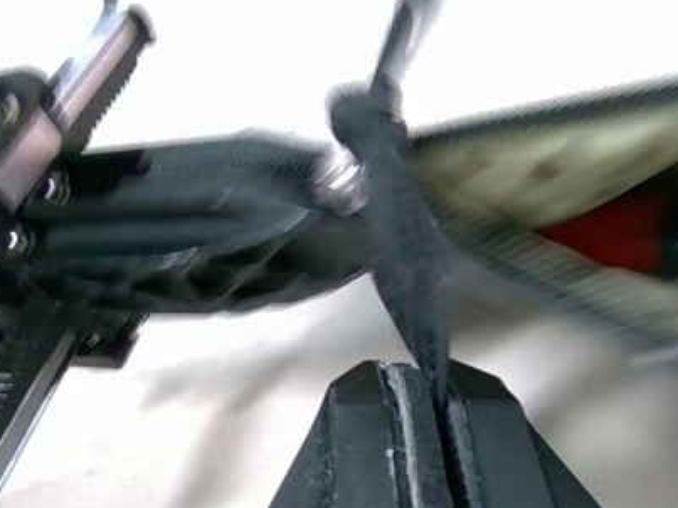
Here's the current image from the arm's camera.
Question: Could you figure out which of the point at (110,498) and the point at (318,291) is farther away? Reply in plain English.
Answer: Probably the point at (110,498).

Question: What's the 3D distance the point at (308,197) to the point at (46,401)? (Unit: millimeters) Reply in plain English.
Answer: ~73mm

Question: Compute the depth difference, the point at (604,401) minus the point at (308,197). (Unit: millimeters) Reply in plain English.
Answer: Something like 35mm.

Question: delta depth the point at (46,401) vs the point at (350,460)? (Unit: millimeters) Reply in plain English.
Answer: Depth difference is 66mm.

